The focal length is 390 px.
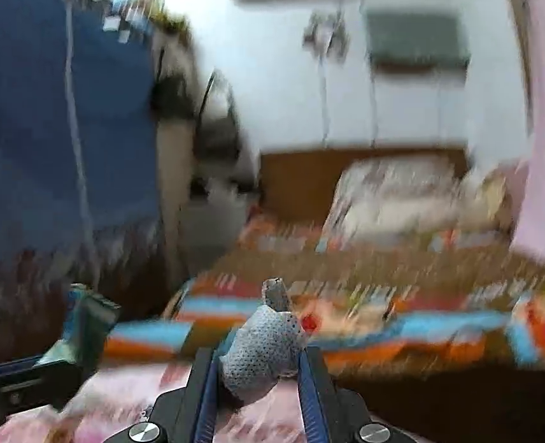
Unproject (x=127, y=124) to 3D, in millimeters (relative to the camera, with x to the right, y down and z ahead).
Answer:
(-654, -452, 1665)

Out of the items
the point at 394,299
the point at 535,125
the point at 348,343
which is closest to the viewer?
the point at 348,343

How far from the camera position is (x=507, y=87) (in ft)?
5.907

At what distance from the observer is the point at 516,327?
651 mm

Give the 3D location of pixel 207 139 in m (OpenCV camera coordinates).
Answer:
(-0.445, -0.567, 2.648)

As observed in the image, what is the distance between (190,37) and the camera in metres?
2.702

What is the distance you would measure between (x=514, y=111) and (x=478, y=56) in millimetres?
626

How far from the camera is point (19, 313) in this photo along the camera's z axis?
0.931 m

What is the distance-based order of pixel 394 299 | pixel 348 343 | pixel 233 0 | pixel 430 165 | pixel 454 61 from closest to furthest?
pixel 348 343 → pixel 394 299 → pixel 430 165 → pixel 454 61 → pixel 233 0

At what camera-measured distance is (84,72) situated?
132.9cm

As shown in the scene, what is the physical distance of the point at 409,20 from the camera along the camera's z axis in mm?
2376

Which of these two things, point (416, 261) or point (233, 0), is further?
point (233, 0)

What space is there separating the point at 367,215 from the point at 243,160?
3.495 ft

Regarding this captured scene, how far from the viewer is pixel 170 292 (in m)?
2.091

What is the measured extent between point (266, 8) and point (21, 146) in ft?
7.231

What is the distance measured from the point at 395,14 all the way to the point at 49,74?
226.5 centimetres

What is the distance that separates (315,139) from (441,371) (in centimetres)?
220.1

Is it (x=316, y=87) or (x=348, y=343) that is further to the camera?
(x=316, y=87)

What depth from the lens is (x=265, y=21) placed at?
2608mm

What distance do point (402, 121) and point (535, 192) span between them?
1.224m

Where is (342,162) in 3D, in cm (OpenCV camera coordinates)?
(45.9, -38.9, 254.1)

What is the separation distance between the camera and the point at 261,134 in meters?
2.703

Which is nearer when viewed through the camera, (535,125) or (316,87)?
(535,125)
